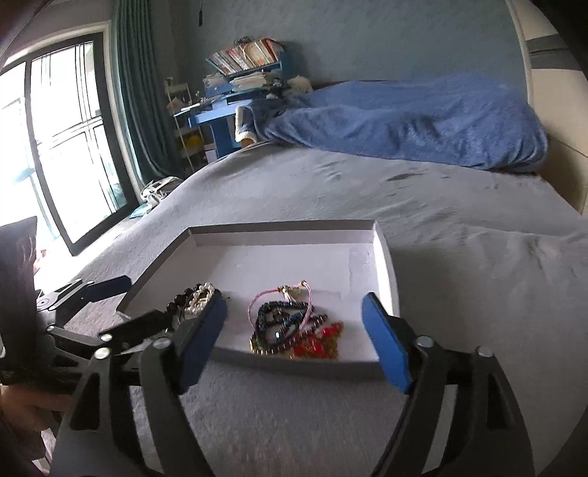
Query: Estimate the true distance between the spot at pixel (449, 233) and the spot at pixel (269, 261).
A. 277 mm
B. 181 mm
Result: A.
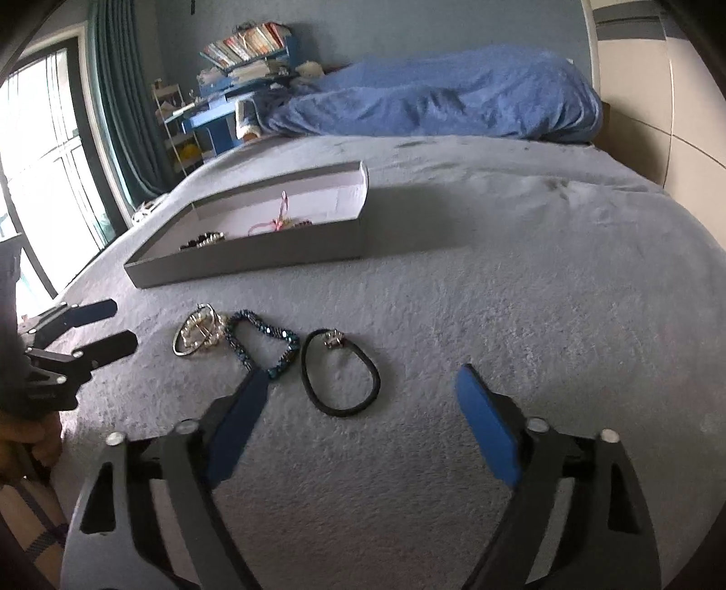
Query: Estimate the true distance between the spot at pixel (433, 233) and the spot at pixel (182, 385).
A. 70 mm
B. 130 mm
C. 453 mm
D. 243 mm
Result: D.
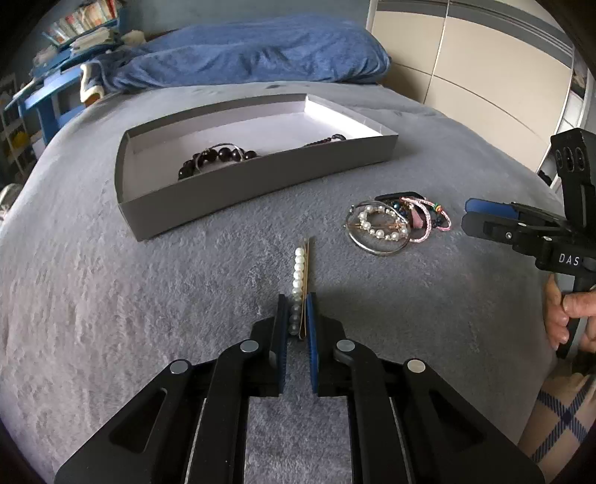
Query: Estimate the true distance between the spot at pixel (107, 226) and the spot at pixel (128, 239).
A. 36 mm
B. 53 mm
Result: A.
